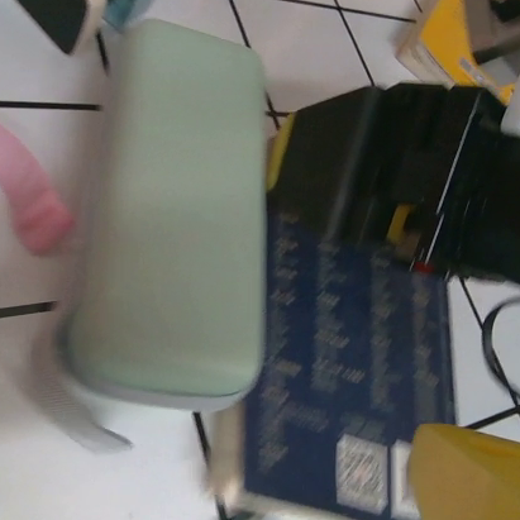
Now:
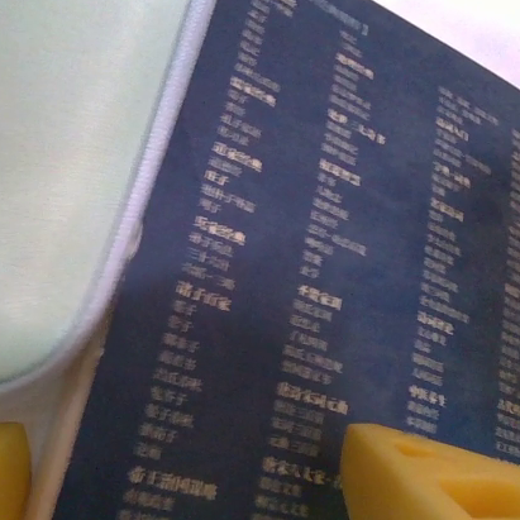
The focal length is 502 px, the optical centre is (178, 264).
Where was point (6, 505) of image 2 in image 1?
on the gripper
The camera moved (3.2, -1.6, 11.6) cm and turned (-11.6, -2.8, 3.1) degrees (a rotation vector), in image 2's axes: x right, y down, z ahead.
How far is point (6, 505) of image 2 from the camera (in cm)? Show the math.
Match in image 1: it moves with the camera, so can't triangulate
Depth ≈ 8.4 cm
